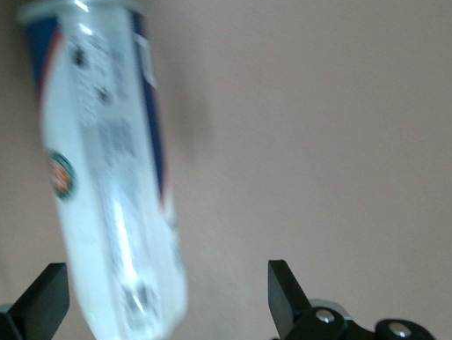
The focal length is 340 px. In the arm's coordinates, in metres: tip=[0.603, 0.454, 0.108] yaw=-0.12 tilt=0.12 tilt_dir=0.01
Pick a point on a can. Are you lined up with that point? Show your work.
Can: pixel (86, 36)
Where the gripper would land: (165, 240)
Offset right in the image ≈ -0.038 m
Offset up in the image ≈ 0.112 m
Image right, in the arm's axes = (cos(yaw), sin(yaw)) = (cos(-0.12), sin(-0.12)) = (0.993, -0.120)
Image up, in the arm's axes = (-sin(yaw), cos(yaw)) = (0.120, 0.993)
Move = offset right * image right + offset up * image up = -0.038 * (0.993, -0.120) + 0.112 * (0.120, 0.993) = (-0.024, 0.116) m
Target = tip + move = (0.603, 0.454) + (-0.024, 0.116) = (0.579, 0.570) m
Distance to move = sqrt((-0.024)^2 + 0.116^2) = 0.118 m
Lined up (within 0.02 m)? 0.118 >= 0.02, so no
